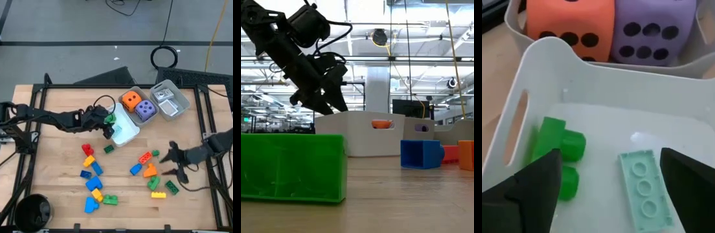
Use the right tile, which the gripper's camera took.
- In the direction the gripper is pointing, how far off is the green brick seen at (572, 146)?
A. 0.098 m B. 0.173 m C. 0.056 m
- C
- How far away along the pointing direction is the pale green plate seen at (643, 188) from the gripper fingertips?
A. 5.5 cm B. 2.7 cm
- A
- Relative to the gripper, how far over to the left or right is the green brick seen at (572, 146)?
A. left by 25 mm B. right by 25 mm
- A
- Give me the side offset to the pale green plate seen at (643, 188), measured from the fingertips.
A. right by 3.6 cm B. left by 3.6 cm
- A
